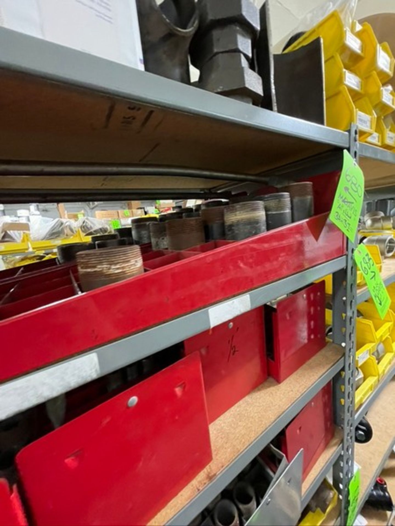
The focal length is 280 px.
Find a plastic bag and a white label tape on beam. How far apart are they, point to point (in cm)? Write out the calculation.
Plastic bag: at (51, 228), depth ≈ 152.1 cm
White label tape on beam: at (229, 309), depth ≈ 35.5 cm
Gap across the image ≈ 85.5 cm
Depth gap = 152.1 - 35.5 = 116.6 cm
Straight-line distance = √(gap across the image² + depth gap²) = √(85.5² + 116.6²) = 144.6 cm
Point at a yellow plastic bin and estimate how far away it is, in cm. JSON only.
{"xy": [334, 40], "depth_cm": 53.1}
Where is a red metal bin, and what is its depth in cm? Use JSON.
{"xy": [231, 360], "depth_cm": 44.0}
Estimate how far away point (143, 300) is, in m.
0.303
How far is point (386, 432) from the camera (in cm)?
78.0
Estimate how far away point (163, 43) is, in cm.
33.9
